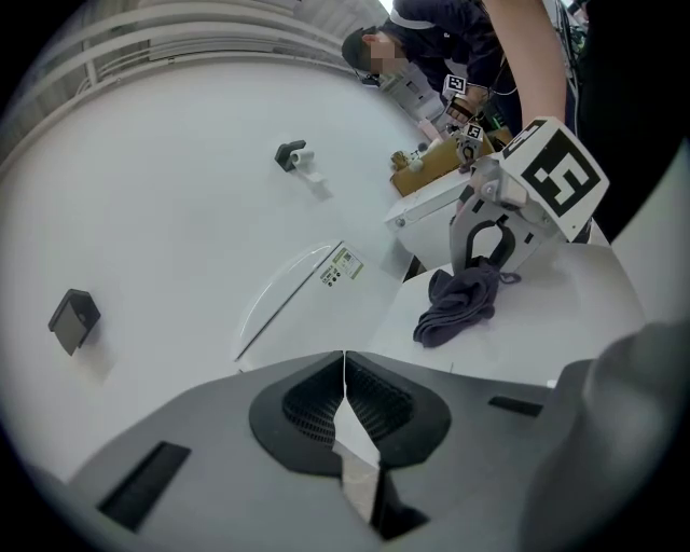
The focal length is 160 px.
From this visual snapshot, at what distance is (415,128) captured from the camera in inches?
69.79

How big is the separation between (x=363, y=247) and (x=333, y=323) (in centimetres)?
63.8

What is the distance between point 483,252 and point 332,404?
2.734ft

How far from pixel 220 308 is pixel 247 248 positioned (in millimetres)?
243

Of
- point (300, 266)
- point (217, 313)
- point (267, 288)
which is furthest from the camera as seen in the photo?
point (217, 313)

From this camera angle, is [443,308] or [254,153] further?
[254,153]

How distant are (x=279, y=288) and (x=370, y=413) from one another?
28.0cm

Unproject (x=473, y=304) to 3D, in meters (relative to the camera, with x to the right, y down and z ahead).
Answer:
(0.146, 0.035, 0.157)

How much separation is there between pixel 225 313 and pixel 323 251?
0.42 meters

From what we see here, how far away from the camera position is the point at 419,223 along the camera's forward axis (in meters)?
0.72

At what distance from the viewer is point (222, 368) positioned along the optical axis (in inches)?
16.83

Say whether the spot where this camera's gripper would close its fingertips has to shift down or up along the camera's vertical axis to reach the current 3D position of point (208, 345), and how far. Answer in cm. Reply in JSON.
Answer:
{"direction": "down", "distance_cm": 18.5}

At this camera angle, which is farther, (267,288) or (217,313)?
(217,313)

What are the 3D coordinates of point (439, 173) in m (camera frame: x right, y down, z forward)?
(0.701, -0.759, 1.009)

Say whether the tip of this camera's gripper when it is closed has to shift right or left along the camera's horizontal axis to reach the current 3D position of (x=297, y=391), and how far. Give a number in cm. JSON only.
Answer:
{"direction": "left", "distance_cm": 3.1}

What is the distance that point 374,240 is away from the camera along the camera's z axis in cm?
96.9

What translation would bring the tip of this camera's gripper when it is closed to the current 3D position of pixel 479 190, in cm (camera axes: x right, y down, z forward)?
(12.2, -13.5, 1.2)

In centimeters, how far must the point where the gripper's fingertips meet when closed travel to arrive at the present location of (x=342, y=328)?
23.7

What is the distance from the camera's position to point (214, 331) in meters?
0.44

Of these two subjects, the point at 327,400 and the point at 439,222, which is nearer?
the point at 327,400

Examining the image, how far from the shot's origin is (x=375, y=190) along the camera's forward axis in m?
1.10

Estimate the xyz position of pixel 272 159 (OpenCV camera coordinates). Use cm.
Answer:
(-37.5, -58.8, 68.8)

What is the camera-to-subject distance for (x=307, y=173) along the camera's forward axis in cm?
74.4

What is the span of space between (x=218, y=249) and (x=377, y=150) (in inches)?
58.35

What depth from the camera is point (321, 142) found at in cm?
89.6

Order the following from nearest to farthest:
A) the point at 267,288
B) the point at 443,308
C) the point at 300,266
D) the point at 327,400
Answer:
the point at 327,400
the point at 443,308
the point at 267,288
the point at 300,266

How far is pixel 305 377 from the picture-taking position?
2.89 inches
